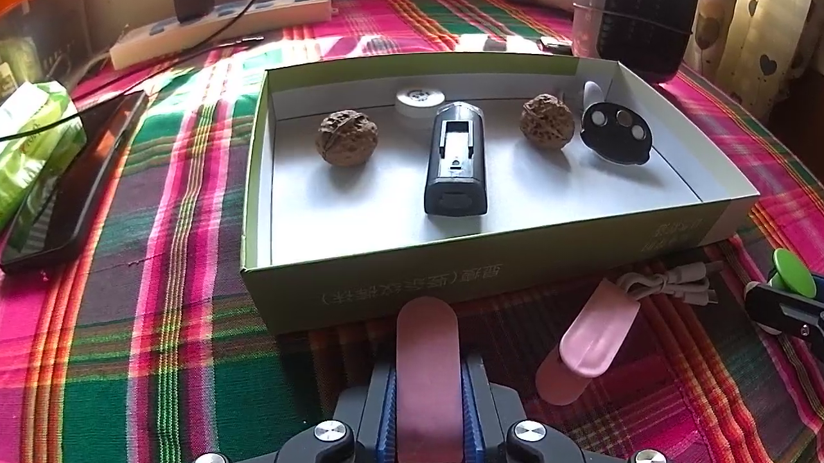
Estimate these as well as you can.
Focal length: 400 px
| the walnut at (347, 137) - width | 29 mm. |
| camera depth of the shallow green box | 108 mm. |
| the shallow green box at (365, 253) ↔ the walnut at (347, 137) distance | 86 mm. |
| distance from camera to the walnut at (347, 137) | 173 mm. |
